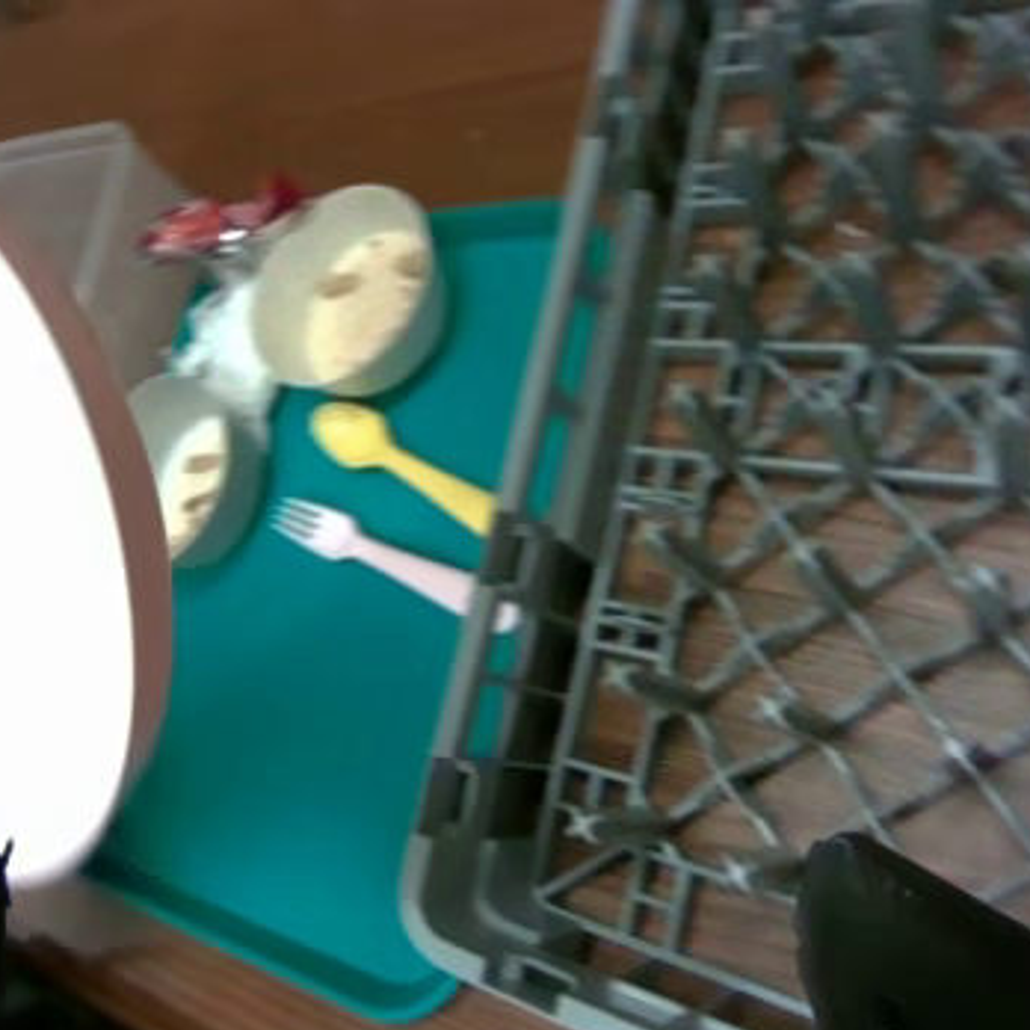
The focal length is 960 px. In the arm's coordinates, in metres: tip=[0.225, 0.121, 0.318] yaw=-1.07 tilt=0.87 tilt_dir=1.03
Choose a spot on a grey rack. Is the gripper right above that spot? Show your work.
Grey rack: pixel (924, 537)
Where the gripper would land: (841, 838)
Offset right in the image ≈ 0.042 m
Offset up in the image ≈ 0.109 m
Image right, in the arm's axes = (cos(yaw), sin(yaw)) = (cos(-1.07), sin(-1.07)) = (0.480, -0.877)
Image up, in the arm's axes = (-sin(yaw), cos(yaw)) = (0.877, 0.480)
Move = offset right * image right + offset up * image up = 0.042 * (0.480, -0.877) + 0.109 * (0.877, 0.480) = (0.116, 0.015) m
New position = tip + move = (0.225, 0.121) + (0.116, 0.015) = (0.341, 0.136) m
Length of the move = sqrt(0.116^2 + 0.015^2) = 0.117 m
Lined up (within 0.02 m)? 0.117 >= 0.02, so no
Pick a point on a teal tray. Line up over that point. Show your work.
Teal tray: pixel (253, 845)
Where the gripper would land: (841, 838)
Offset right in the image ≈ -0.292 m
Offset up in the image ≈ -0.009 m
Image right, in the arm's axes = (cos(yaw), sin(yaw)) = (cos(-1.07), sin(-1.07)) = (0.480, -0.877)
Image up, in the arm's axes = (-sin(yaw), cos(yaw)) = (0.877, 0.480)
Move = offset right * image right + offset up * image up = -0.292 * (0.480, -0.877) + (-0.009) * (0.877, 0.480) = (-0.148, 0.252) m
New position = tip + move = (0.225, 0.121) + (-0.148, 0.252) = (0.077, 0.373) m
Length of the move = sqrt((-0.148)^2 + 0.252^2) = 0.292 m
Lined up before the move (within 0.02 m)? 0.292 >= 0.02, so no
